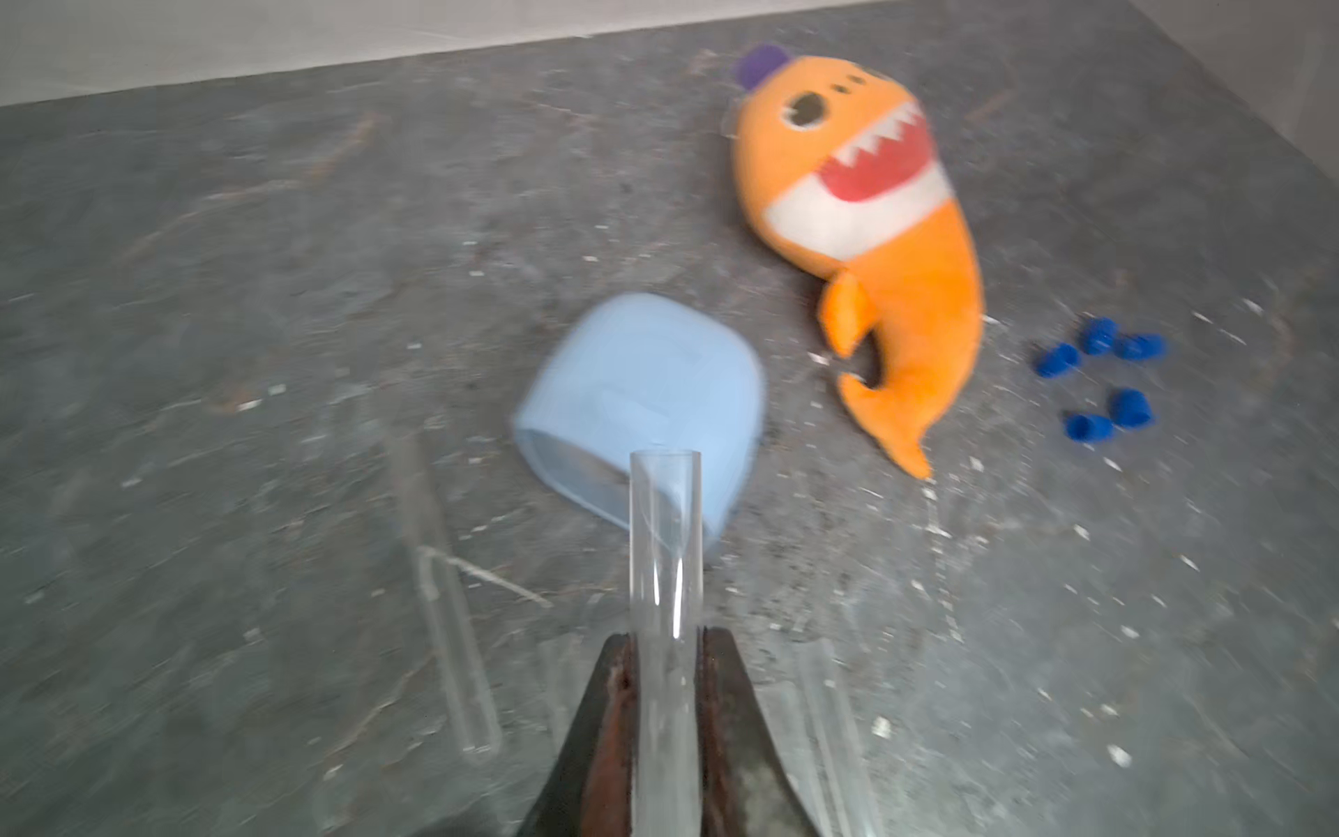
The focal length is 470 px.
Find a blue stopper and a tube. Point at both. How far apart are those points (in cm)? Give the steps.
Blue stopper: at (1057, 361), depth ~ 28.6 cm
Tube: at (667, 702), depth ~ 8.6 cm
Difference in the image plane ~ 24.9 cm
Depth difference = 28.6 - 8.6 = 20.0 cm
Total distance = sqrt(difference in the image plane**2 + depth difference**2) = sqrt(24.9**2 + 20.0**2) = 31.9 cm
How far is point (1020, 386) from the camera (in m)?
0.297
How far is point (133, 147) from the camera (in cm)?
32.2
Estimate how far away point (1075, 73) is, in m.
0.443
